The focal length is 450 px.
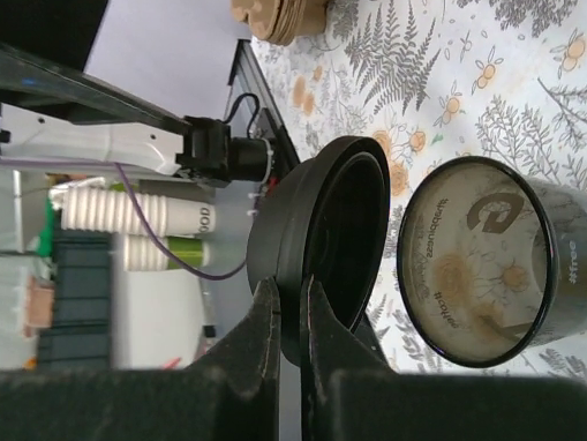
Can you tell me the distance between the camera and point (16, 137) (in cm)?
47.3

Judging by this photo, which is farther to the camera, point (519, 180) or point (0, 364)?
point (0, 364)

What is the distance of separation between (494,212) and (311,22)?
37.0 centimetres

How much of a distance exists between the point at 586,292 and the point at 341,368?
134mm

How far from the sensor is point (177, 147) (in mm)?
574

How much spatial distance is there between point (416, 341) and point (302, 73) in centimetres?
37.6

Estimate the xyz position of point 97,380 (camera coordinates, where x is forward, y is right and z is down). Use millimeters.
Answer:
(34, -15, 12)

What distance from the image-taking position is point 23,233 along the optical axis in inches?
45.10

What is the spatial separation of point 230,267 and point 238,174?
28.5 cm

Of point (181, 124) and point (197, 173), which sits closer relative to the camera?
point (181, 124)

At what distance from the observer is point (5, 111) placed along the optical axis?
0.467m

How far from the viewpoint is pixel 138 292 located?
8.290ft

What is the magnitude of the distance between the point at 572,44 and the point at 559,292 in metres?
0.165

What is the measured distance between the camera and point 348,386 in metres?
0.034

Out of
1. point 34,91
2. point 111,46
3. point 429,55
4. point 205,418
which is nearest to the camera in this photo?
point 205,418

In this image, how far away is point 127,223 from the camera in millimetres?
929

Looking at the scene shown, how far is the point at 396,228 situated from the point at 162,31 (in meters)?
0.614

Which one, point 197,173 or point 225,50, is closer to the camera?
point 197,173

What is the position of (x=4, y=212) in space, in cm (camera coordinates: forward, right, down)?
(307.7, -196.6, -5.1)

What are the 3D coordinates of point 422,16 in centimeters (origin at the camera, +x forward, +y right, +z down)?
(36.8, 10.5, -16.5)

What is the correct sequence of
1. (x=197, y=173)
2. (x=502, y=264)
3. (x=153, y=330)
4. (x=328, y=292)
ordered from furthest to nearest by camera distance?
(x=153, y=330) > (x=197, y=173) > (x=502, y=264) > (x=328, y=292)

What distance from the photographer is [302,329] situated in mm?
101

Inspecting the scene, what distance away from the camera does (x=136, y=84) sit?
2.792 feet
